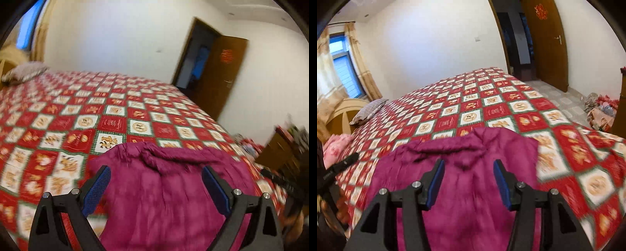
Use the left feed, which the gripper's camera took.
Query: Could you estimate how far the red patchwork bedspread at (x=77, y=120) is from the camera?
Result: about 0.342 m
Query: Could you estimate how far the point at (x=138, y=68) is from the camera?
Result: about 1.894 m
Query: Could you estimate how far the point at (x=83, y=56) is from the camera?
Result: about 1.394 m
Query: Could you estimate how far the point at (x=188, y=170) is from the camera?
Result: about 0.285 m
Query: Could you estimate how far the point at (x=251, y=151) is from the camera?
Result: about 1.246 m
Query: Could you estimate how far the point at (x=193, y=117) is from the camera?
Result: about 0.624 m
